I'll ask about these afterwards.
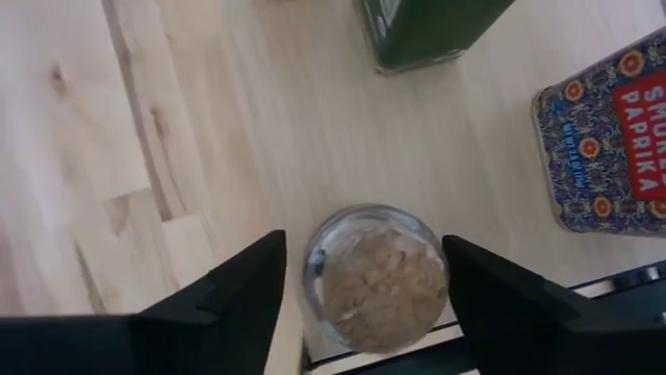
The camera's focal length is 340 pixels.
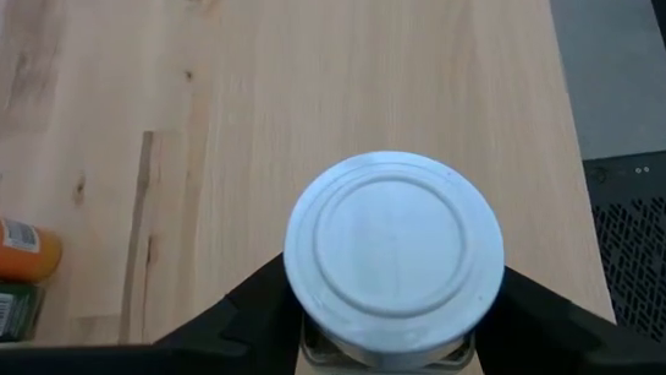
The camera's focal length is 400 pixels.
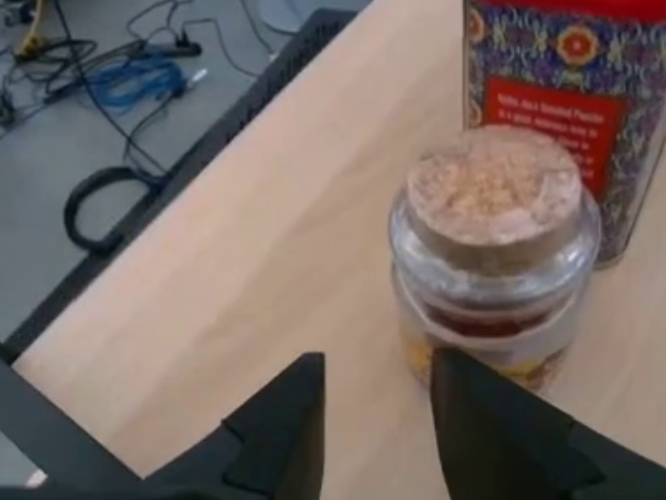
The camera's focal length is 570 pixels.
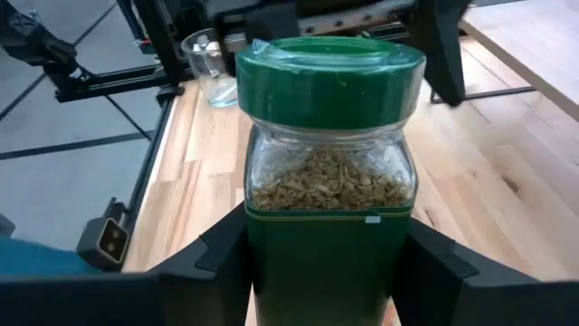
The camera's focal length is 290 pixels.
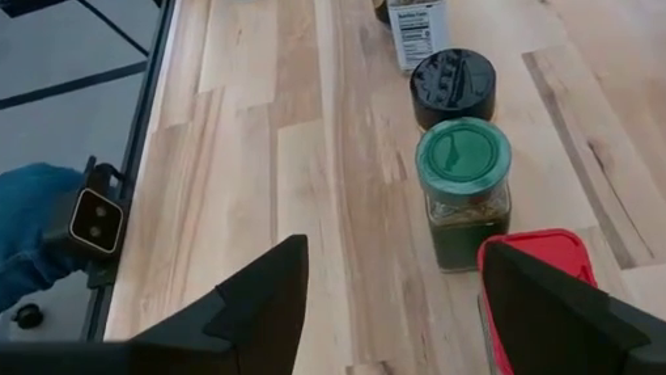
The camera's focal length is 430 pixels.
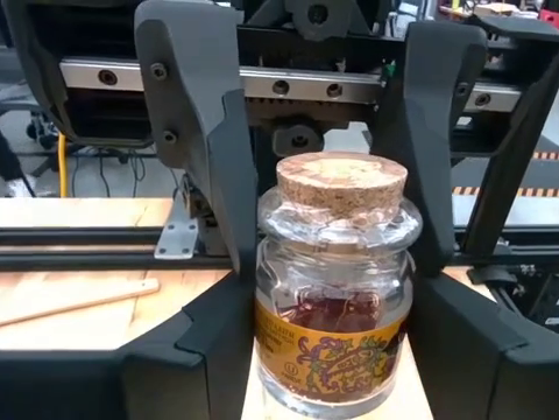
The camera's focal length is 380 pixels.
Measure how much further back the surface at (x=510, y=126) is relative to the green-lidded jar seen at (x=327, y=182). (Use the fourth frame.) 378 mm
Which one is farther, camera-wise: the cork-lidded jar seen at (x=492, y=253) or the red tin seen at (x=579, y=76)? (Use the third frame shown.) The red tin
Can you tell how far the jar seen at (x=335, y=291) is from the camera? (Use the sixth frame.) 78 mm
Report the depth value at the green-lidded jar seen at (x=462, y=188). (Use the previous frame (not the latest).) 189 mm
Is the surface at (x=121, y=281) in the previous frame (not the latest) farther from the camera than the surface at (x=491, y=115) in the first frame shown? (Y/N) Y
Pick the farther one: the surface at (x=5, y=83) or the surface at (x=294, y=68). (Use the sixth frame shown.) The surface at (x=5, y=83)
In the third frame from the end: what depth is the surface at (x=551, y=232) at 324 mm
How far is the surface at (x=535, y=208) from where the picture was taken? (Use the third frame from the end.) 346 mm
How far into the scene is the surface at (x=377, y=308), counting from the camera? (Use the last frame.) 80 mm
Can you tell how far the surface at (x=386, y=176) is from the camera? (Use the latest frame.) 81 mm
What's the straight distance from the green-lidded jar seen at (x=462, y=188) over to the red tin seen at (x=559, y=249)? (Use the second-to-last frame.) 53 mm
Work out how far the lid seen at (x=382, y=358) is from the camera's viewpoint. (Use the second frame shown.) 74 mm
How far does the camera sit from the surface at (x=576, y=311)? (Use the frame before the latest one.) 67 mm
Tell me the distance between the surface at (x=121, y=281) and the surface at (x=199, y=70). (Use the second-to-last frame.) 234 mm
